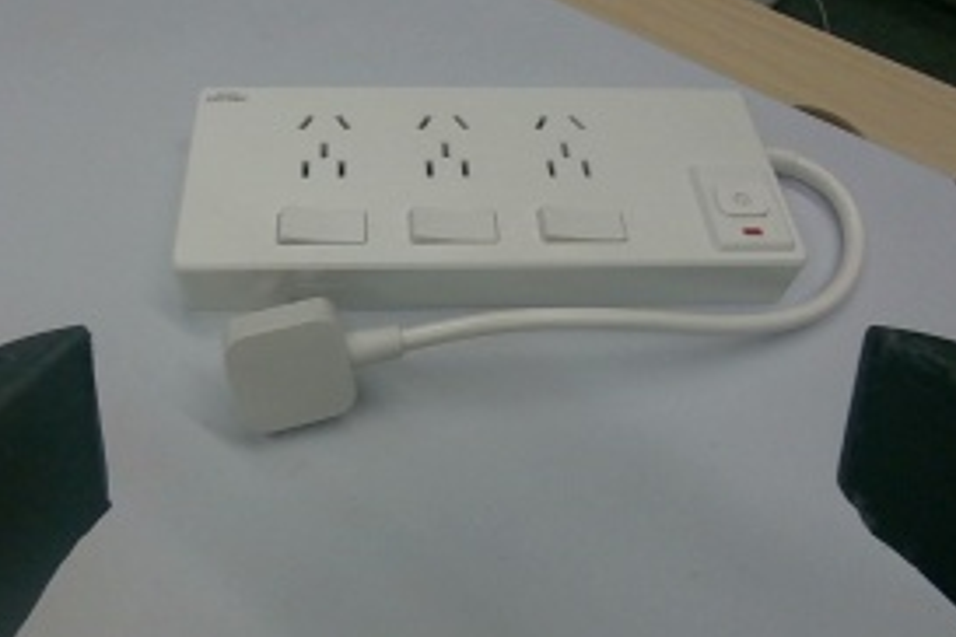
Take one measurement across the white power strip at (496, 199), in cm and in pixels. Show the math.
Physical span ≈ 21.2 cm
Edges: (183, 199), (786, 199)
Apparent span = 786 - 183 = 603 px
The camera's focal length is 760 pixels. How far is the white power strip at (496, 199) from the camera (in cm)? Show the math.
Distance from the camera = focal length · physical span / apparent span = 760 · 21.2 / 603 = 26.7 cm
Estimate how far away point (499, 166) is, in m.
0.28
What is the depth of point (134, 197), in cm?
29.3
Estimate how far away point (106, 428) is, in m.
0.24
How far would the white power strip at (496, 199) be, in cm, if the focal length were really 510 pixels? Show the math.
Distance from the camera = focal length · physical span / apparent span = 510 · 21.2 / 603 = 17.9 cm
